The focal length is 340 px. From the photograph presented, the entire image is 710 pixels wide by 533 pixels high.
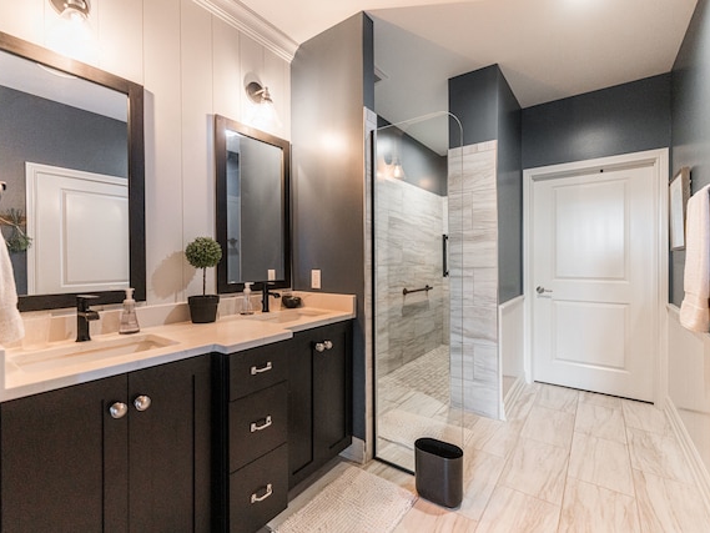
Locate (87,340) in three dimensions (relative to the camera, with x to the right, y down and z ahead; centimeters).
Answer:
(-109, 30, 142)

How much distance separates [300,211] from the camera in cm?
234

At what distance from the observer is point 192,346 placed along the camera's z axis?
130cm

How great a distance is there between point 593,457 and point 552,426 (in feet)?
1.34

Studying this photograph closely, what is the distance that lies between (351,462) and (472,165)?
7.56 ft

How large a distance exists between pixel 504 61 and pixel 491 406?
8.65ft

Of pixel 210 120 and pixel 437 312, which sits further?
pixel 437 312

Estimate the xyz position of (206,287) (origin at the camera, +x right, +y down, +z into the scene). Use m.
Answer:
(-0.84, 0.12, 1.95)

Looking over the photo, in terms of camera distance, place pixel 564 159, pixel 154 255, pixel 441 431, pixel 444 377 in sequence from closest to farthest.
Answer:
pixel 154 255 < pixel 441 431 < pixel 444 377 < pixel 564 159

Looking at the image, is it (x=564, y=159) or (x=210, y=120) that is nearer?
(x=210, y=120)

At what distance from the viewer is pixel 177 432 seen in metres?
1.26

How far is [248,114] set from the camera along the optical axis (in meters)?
2.14

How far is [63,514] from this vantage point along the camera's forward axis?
3.26 ft

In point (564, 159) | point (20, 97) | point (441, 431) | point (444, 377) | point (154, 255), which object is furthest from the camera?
point (564, 159)

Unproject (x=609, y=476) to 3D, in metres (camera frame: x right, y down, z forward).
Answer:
(1.43, 1.18, 1.86)

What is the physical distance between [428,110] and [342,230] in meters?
1.98

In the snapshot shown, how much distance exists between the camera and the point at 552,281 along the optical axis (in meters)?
3.21

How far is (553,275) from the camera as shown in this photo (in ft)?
10.5

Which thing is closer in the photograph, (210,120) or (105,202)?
(105,202)

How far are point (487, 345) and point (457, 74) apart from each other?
2.18 meters

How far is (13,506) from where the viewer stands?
0.92 m

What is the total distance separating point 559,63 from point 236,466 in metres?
3.30

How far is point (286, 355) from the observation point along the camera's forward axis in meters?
1.57
